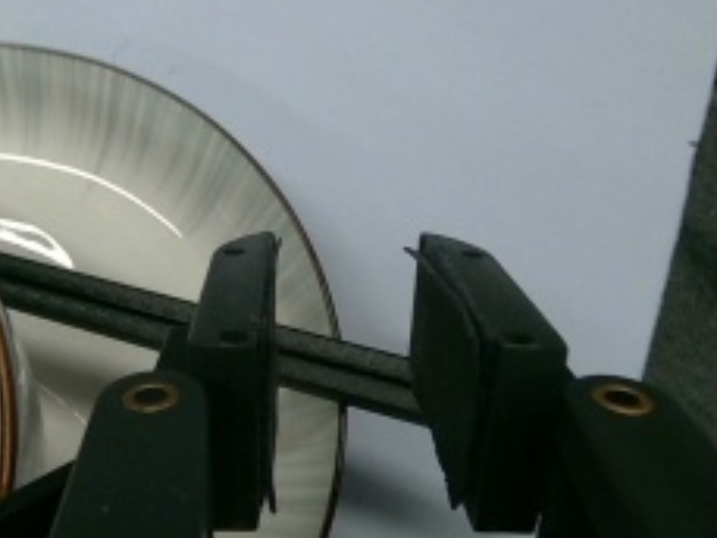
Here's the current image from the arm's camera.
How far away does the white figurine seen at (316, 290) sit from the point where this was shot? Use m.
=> Not in frame.
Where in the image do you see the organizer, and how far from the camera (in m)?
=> Not found.
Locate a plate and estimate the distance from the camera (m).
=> (92, 157), 0.171 m
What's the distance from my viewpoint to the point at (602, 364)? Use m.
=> 0.185
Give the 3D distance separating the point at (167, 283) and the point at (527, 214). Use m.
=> 0.104
